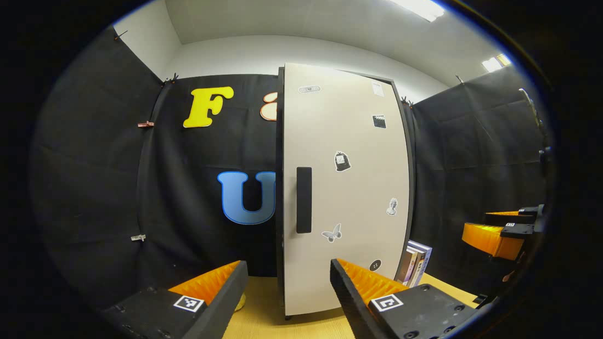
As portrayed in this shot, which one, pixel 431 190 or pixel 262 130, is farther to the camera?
pixel 431 190

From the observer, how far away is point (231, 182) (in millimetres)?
807

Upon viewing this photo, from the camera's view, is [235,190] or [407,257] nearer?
[407,257]

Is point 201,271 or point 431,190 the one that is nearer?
point 201,271

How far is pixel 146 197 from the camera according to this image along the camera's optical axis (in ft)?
2.153

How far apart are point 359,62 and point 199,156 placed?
54.20 inches

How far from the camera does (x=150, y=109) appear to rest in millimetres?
701

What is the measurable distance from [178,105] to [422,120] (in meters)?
1.735

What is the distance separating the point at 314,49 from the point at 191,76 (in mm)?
930

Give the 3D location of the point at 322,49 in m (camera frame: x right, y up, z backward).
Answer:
(0.193, 1.089, -1.079)

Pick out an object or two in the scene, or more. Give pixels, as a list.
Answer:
- handle (304, 199)

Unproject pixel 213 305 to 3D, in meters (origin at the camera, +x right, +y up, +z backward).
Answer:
(-0.048, -0.087, -0.061)

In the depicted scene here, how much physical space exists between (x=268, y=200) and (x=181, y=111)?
0.778 m

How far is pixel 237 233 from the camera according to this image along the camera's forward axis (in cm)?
78.2

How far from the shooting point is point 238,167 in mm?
829

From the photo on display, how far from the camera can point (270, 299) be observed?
21.61 inches

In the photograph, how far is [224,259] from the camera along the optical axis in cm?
74.3

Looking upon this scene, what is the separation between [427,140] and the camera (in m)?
1.095
